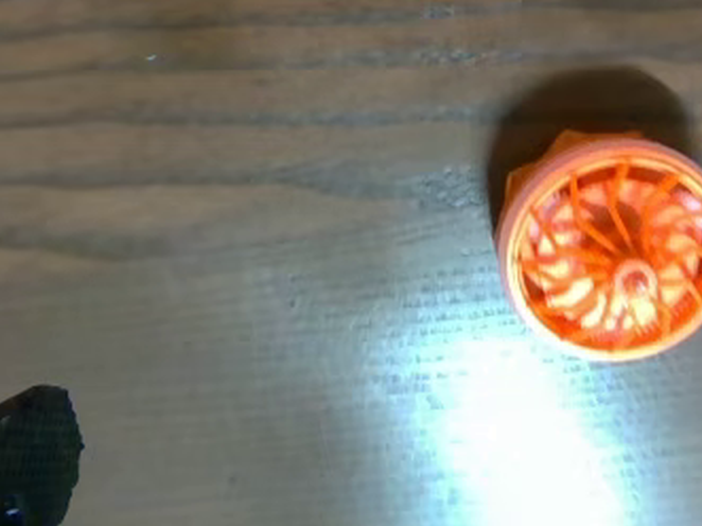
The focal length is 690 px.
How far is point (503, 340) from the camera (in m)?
0.18
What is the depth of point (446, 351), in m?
0.19
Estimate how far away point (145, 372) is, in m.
0.19
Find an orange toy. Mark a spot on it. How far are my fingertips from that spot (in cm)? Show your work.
Where the fingertips would meet: at (385, 425), depth ~ 9.5 cm
Orange toy: at (613, 223), depth ~ 15.0 cm
Ahead = object depth - fingertip depth = 15.0 - 9.5 = 5.5 cm
Right of the fingertips ~ 4.9 cm
Down from the fingertips ~ -2.5 cm
Distance = sqrt(ahead**2 + right**2 + down**2) = sqrt(5.5**2 + 4.9**2 + (-2.5)**2) = 7.8 cm
